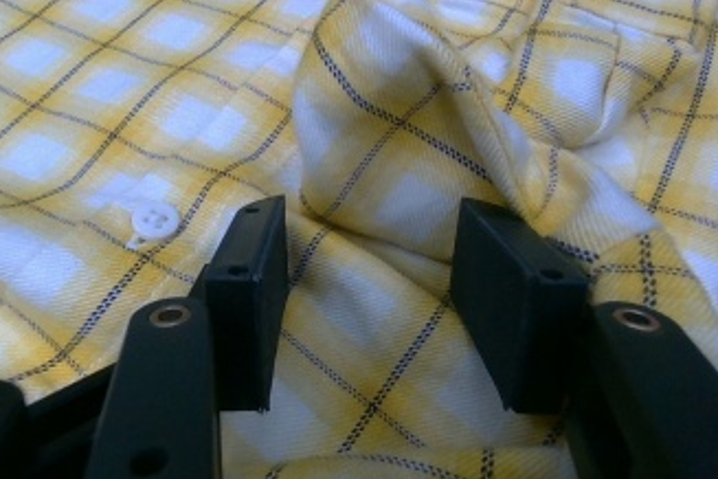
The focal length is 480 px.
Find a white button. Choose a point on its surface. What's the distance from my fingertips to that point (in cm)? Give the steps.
Where the fingertips would meet: pixel (361, 245), depth: about 11.2 cm
White button: pixel (154, 216), depth: about 11.3 cm
Ahead = object depth - fingertip depth = 11.3 - 11.2 = 0.1 cm
Right of the fingertips: about -4.9 cm
Down from the fingertips: about -0.7 cm
Straight-line distance = sqrt(ahead^2 + right^2 + down^2) = sqrt(0.1^2 + (-4.9)^2 + (-0.7)^2) = 5.0 cm
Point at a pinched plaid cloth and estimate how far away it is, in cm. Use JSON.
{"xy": [91, 86], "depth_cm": 13.8}
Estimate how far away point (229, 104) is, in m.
0.130
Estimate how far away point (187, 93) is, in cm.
13.4
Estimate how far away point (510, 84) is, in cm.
11.5
